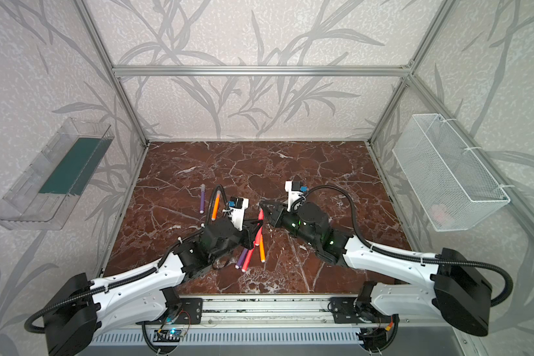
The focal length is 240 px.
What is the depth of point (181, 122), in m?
1.197
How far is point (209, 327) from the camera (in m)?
0.729
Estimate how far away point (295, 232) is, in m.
0.662
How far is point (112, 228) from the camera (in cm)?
98.9
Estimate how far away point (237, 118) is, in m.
1.176
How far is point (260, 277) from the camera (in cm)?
82.1
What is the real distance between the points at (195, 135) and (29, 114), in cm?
70.8
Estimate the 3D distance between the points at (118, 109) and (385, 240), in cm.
121.9
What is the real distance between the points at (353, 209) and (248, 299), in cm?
54.0
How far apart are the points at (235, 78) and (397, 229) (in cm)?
89.0
